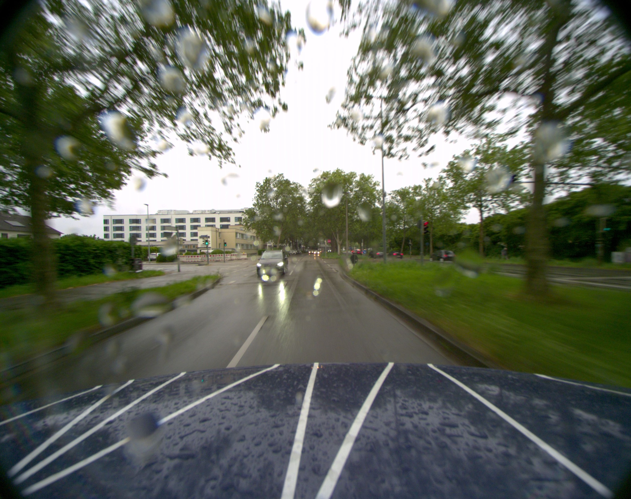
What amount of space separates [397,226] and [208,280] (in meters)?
39.4

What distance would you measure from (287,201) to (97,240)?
29978 millimetres

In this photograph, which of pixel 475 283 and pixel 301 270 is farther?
pixel 301 270

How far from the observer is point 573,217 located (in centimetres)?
2074

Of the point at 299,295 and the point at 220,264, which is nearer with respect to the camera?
the point at 299,295

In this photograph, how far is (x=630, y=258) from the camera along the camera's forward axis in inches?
652

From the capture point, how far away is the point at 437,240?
42645 mm

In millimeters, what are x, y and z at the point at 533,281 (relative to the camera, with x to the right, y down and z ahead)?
(4726, 640, 4844)

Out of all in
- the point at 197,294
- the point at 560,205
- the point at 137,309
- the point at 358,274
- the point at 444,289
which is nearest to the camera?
the point at 137,309

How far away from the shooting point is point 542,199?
15.6 feet

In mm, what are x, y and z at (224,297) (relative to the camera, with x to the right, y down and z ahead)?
(-3603, 1768, 8641)

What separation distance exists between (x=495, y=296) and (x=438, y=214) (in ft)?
92.6

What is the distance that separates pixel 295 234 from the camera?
68922 mm

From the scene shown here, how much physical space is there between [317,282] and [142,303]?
7735mm

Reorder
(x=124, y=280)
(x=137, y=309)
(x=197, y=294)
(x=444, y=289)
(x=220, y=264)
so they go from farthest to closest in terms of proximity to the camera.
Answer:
1. (x=220, y=264)
2. (x=124, y=280)
3. (x=197, y=294)
4. (x=444, y=289)
5. (x=137, y=309)

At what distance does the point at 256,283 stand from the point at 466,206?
28.3 metres

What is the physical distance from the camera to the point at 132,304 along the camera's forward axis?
6428mm

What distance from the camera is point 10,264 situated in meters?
10.4

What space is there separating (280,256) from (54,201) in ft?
50.4

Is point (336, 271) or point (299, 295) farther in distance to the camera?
point (336, 271)

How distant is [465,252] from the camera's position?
1417 inches

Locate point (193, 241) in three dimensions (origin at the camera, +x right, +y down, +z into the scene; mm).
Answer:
(-43090, -3747, 77472)

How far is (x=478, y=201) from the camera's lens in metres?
23.8
